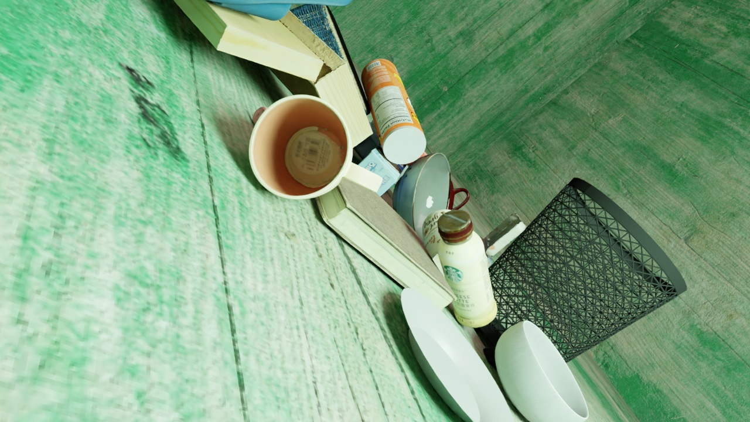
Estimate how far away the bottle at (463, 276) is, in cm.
67.0
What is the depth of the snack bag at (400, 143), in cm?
90.3
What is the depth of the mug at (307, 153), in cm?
48.0
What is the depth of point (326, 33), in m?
0.832
